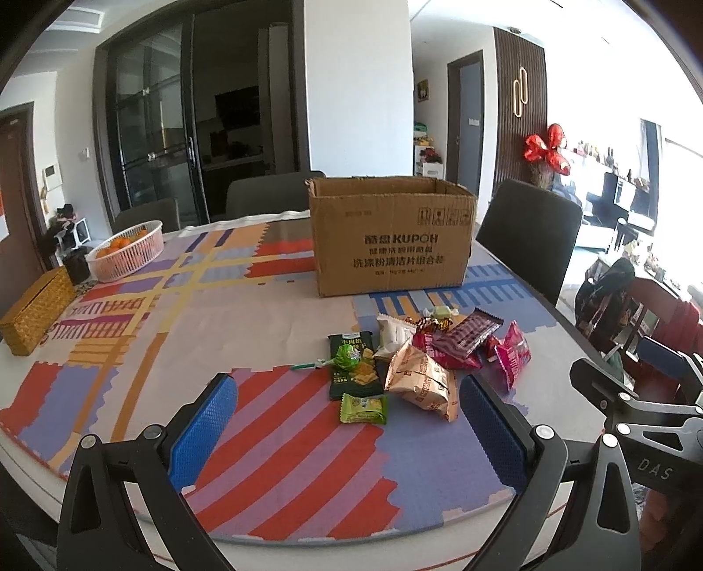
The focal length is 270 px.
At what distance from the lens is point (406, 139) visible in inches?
53.36

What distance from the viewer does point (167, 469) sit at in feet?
0.166

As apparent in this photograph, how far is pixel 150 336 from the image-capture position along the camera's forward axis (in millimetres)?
333

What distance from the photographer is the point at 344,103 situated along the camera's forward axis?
47.66 inches

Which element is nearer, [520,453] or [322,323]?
[520,453]

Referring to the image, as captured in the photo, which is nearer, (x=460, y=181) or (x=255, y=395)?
(x=255, y=395)

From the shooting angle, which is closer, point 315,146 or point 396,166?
point 315,146

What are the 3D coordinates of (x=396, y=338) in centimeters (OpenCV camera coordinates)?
(5.0, 4.2, 27.9)

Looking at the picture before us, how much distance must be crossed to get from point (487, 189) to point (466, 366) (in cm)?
274.0

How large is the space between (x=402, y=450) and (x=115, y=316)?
532 millimetres

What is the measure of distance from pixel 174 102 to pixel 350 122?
117.7cm

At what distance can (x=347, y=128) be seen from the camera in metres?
1.299

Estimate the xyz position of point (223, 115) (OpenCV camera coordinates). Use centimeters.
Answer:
(-166.1, -244.1, 270.2)

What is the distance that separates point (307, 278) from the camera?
456mm

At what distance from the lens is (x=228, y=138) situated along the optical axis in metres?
2.930

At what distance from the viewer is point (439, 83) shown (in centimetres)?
273.1

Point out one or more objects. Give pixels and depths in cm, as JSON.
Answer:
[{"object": "dark green pouch", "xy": [354, 374], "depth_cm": 27.1}, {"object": "cardboard box", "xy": [391, 237], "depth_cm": 35.3}]

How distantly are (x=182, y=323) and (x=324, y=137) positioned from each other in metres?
1.349
